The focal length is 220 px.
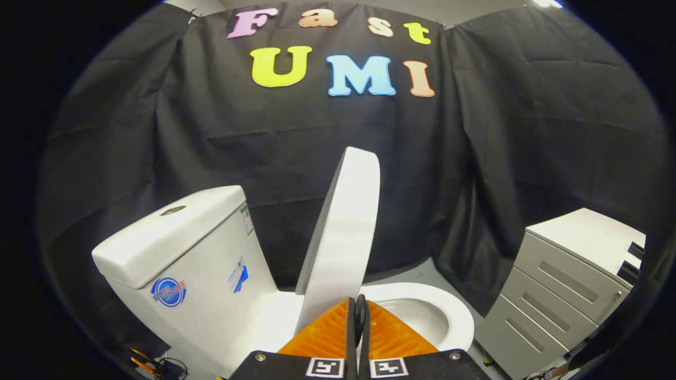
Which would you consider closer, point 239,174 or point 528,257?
point 528,257

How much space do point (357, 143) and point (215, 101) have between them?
78.7 centimetres

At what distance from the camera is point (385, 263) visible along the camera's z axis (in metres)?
1.254

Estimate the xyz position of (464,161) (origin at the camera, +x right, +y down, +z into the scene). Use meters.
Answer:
(0.746, -0.206, 1.120)

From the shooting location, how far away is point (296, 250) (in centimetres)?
109.3

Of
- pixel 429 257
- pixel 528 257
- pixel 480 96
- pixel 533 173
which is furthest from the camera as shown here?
pixel 429 257

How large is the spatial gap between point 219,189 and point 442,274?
1351 millimetres

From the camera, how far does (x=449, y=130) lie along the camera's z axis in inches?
44.47

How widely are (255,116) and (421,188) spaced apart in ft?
3.276

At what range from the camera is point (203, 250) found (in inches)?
10.72

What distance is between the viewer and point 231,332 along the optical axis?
0.253 m

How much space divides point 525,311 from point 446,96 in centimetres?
132.5

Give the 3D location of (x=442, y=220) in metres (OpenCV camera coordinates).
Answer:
(0.666, 0.216, 1.256)

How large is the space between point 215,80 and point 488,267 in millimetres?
1916

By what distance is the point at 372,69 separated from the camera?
102.6cm

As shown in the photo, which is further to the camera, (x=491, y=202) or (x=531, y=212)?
(x=491, y=202)

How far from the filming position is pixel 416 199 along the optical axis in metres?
1.196

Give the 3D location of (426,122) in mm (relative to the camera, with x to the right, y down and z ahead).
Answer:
(497, -454, 1119)

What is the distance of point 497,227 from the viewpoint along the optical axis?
910 millimetres

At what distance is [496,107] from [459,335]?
120.1 cm

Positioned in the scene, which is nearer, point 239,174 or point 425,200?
point 239,174

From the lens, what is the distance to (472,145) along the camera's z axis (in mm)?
1029

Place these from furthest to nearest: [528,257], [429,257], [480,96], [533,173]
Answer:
[429,257]
[480,96]
[533,173]
[528,257]
